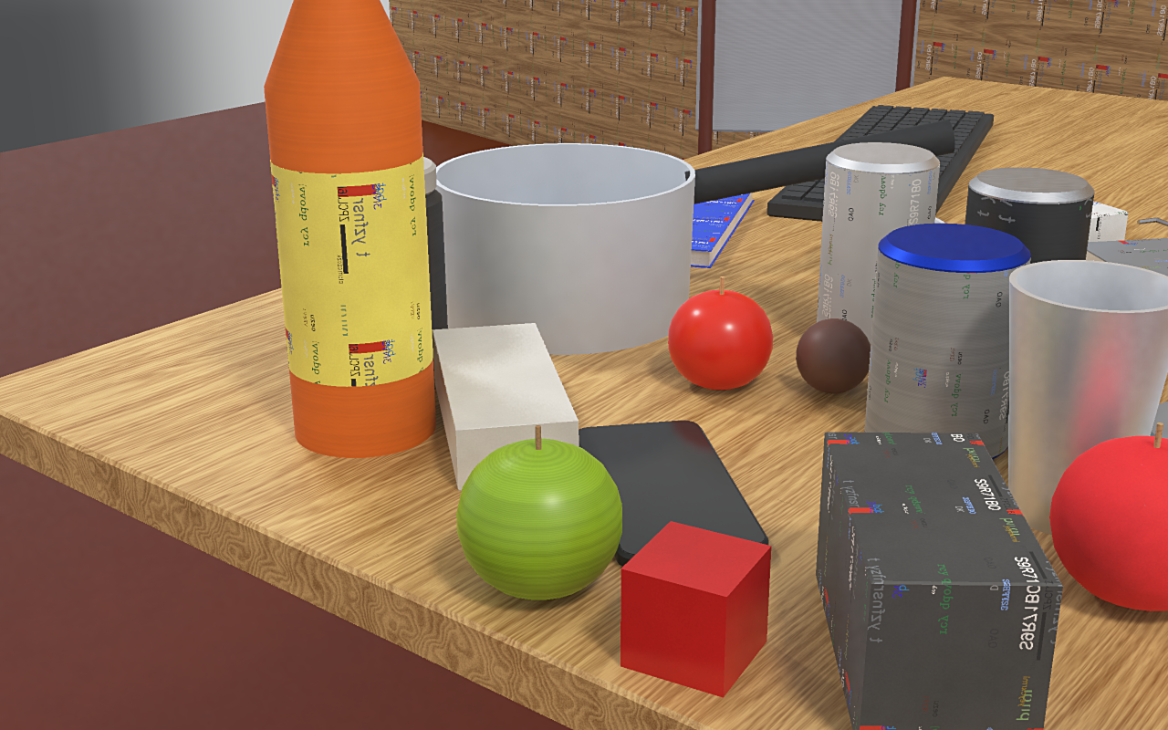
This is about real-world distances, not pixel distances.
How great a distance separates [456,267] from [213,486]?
24.1 cm

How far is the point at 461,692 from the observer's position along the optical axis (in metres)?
1.936

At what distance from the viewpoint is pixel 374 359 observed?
70.3 centimetres

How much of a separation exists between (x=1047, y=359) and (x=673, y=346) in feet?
0.778

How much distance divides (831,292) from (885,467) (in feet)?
0.999

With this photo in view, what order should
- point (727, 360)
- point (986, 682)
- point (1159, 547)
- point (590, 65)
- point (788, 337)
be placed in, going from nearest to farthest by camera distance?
point (986, 682) < point (1159, 547) < point (727, 360) < point (788, 337) < point (590, 65)

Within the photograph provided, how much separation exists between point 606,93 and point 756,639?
13.979 feet

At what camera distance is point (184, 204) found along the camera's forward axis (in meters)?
4.402

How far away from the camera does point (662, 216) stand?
2.793 ft

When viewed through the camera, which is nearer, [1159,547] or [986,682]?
[986,682]

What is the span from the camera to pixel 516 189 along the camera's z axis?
97.9 centimetres

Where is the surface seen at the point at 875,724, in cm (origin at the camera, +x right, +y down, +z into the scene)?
(10.2, 12.6, 48.7)

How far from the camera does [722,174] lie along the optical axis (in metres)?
0.896

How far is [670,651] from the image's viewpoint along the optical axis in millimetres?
528

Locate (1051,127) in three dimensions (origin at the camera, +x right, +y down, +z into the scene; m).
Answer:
(0.495, -0.252, 1.476)

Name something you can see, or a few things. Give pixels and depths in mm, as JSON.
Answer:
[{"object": "ball", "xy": [833, 356], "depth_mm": 773}]

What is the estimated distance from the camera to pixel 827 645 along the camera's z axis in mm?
555

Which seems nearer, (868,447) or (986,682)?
(986,682)
